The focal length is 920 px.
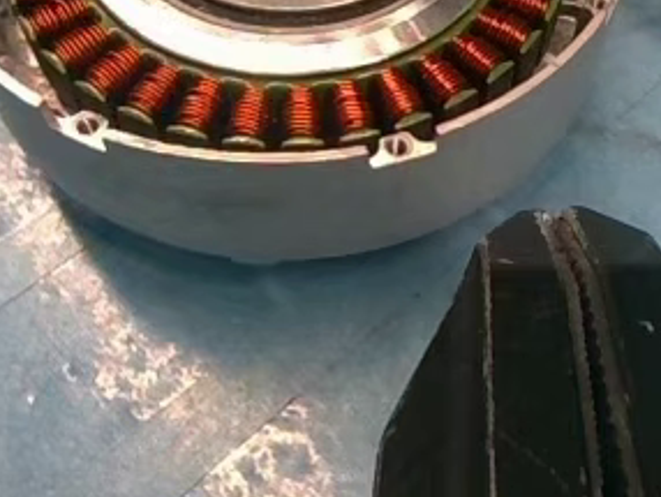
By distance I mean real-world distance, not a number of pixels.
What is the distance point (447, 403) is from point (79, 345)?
0.232ft

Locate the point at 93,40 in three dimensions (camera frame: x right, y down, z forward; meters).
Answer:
(-0.030, -0.026, 0.118)

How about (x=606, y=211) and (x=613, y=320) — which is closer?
(x=613, y=320)

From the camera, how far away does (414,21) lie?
0.384 feet

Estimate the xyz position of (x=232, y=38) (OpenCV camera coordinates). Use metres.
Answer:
(-0.012, -0.027, 0.116)

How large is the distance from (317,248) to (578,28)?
0.151 ft

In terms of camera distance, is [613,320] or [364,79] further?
[364,79]

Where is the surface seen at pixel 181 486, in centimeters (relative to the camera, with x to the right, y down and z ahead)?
(-1.8, 2.9, 11.9)

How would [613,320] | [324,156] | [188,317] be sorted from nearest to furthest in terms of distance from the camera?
1. [613,320]
2. [324,156]
3. [188,317]

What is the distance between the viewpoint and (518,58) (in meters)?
0.117

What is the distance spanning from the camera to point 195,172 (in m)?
0.103

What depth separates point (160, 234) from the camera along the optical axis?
0.119 metres

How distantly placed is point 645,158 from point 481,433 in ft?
0.278

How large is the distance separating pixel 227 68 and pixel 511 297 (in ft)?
0.178

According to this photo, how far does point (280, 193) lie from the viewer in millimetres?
105

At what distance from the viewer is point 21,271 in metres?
0.133

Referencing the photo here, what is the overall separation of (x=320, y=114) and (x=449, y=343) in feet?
0.148

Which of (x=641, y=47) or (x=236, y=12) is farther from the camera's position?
(x=641, y=47)

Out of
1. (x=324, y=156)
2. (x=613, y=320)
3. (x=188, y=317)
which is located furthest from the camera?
(x=188, y=317)

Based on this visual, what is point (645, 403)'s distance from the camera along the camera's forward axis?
65 millimetres

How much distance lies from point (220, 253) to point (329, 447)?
28 mm

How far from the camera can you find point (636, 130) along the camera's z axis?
0.457 feet

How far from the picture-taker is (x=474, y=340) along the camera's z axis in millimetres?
74
